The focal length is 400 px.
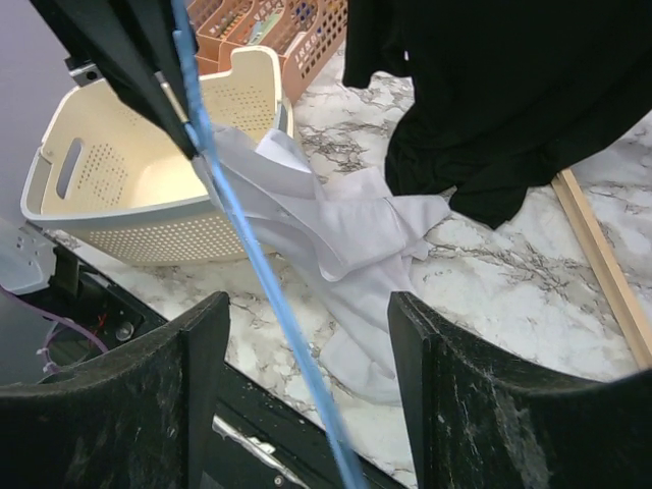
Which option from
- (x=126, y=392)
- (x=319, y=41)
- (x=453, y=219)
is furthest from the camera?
(x=319, y=41)

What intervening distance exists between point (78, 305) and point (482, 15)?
0.674 metres

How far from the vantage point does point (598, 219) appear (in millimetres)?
563

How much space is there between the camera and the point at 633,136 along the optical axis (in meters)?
0.609

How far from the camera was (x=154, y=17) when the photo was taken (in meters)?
0.199

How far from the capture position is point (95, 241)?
1.957ft

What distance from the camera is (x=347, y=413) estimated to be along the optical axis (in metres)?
0.524

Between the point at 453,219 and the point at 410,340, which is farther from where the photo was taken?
the point at 453,219

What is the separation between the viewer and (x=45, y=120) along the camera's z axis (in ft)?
2.461

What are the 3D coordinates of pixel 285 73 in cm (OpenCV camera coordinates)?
(-7.8, -32.0, 74.2)

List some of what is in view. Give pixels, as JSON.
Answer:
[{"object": "hanger bar", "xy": [275, 306]}]

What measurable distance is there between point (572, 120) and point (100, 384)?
2.040ft

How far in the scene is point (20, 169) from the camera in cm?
75.1

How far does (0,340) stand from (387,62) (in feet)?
2.581

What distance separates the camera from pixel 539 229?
0.576 metres

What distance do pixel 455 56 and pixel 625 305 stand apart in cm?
37.0

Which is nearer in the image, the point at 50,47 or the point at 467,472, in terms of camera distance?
the point at 467,472

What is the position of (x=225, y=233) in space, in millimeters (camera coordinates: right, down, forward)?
(-144, -18, 565)
